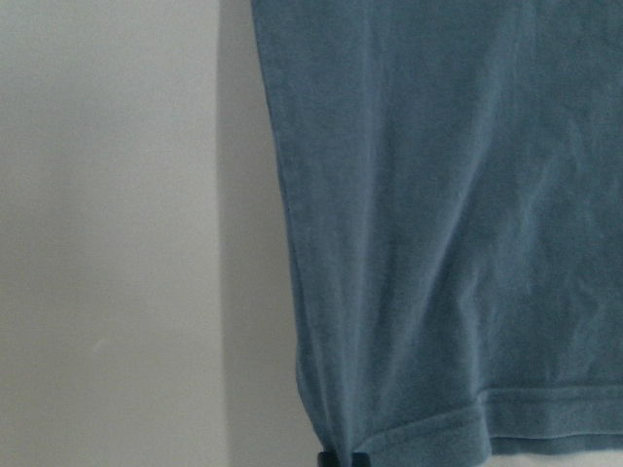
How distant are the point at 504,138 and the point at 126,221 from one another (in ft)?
0.61

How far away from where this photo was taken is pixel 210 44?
21.8 cm

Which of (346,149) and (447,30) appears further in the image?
(447,30)

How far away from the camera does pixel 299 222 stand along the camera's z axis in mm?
188

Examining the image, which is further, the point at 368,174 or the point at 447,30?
the point at 447,30

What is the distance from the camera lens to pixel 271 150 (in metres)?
0.21

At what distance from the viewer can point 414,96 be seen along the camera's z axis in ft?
0.72

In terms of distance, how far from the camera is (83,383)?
0.648ft

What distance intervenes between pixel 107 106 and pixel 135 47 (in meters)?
0.03

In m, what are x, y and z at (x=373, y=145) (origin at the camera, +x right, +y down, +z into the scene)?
(0.028, -0.042, 0.209)

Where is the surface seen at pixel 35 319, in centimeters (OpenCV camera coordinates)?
(-12.2, 3.7, 19.9)

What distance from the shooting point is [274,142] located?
0.657 feet

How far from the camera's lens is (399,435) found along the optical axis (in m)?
0.19

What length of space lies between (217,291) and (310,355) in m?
0.06

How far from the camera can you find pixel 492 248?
0.698ft

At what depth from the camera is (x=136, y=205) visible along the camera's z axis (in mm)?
207

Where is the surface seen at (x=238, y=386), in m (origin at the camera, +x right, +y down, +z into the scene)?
(-0.033, 0.067, 0.202)

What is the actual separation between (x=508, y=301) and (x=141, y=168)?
182 mm

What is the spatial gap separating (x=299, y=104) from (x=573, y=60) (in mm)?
147

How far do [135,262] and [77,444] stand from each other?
82mm
